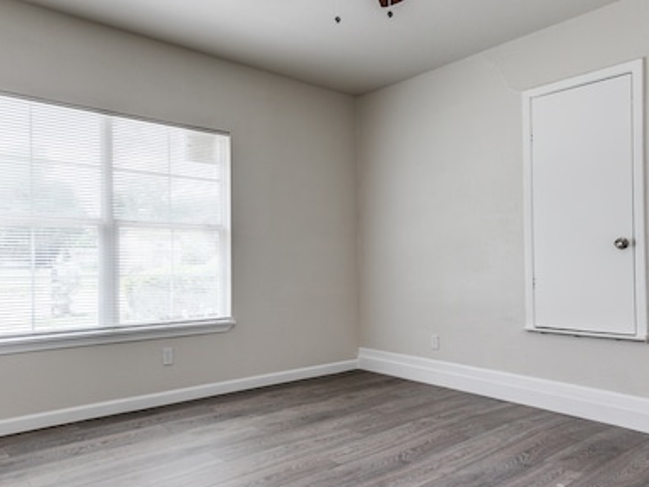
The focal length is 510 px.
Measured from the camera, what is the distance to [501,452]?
2.69 meters

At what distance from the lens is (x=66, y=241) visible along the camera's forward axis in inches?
129

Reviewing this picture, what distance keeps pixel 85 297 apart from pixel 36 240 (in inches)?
18.7

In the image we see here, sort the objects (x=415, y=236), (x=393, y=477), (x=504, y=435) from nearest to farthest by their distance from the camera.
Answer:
(x=393, y=477) → (x=504, y=435) → (x=415, y=236)

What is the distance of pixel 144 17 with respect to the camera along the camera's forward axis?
3.45 meters

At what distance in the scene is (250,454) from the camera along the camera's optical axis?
266cm

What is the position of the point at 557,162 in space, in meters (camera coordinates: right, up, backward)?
(1.59, 0.55, -3.54)

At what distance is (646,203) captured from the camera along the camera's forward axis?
3109mm

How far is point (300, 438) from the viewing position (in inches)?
114

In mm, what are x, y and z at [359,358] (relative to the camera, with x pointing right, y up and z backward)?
(351, -1142, -4940)

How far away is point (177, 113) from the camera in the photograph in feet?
12.7

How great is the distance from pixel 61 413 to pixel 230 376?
49.6 inches

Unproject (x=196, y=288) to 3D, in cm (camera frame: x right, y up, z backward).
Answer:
(-100, -36, -393)

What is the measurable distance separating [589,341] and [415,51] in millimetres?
2473

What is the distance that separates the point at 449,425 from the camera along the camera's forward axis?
10.3 feet

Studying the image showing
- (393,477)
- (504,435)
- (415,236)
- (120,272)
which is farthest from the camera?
(415,236)

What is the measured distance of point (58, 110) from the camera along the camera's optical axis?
332 centimetres

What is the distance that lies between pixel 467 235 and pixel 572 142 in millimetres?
1016

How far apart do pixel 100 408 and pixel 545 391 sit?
10.1 feet

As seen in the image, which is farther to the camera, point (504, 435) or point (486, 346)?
point (486, 346)

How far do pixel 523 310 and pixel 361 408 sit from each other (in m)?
1.38

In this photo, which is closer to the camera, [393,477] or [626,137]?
[393,477]

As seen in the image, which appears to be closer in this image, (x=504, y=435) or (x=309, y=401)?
(x=504, y=435)
